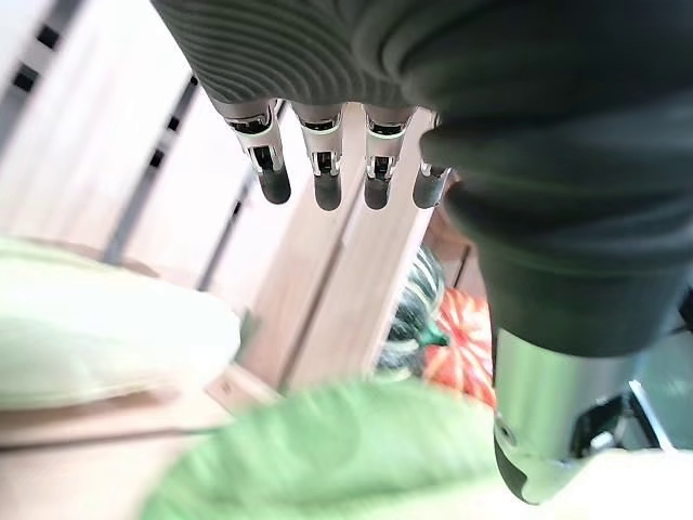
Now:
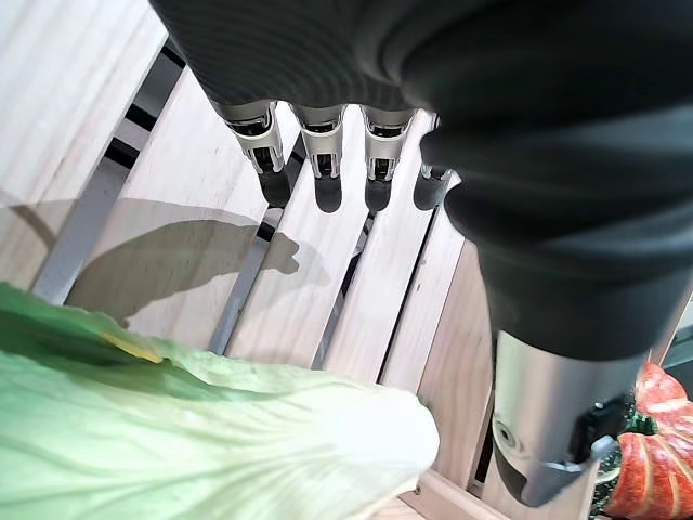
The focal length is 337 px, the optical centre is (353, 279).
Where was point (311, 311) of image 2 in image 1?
[91, 202]
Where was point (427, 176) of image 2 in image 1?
on the gripper
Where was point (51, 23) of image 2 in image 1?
out of view
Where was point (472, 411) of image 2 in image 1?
[285, 319]
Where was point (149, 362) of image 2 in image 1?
out of view
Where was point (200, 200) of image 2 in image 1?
out of view
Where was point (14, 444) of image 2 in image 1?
out of view
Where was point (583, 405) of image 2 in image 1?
on the gripper
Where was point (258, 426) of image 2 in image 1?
out of view
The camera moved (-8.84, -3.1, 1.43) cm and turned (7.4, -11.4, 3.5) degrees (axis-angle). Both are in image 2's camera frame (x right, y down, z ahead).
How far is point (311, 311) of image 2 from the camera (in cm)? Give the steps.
Match in image 1: (91, 202)
Lens distortion: small
With the camera's turn undone = (91, 202) rotated by (-7.4, 11.4, -3.5) degrees = (186, 265)
Shift in x = 186 − 311 = -125 px
Pixels from centre = 186 − 353 = -167 px
Depth = (focal length × move right − pixels from centre × move ahead) ÷ shift = (337 × (-8.84) − (-167) × 1.43) ÷ (-125) = (-2979.08 − (-238.81)) ÷ (-125) = -2740.27 ÷ (-125) = 21.9 cm
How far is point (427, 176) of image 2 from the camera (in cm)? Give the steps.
Match in image 1: it moves with the camera, so can't triangulate
Estimated depth ≈ 15.2 cm
